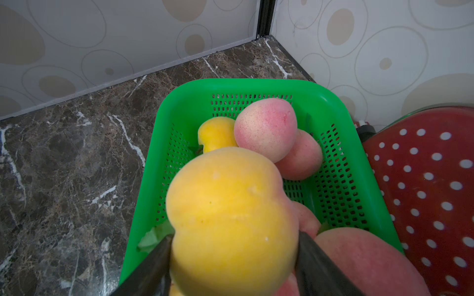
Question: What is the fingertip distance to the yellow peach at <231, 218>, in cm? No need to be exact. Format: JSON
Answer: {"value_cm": 3}

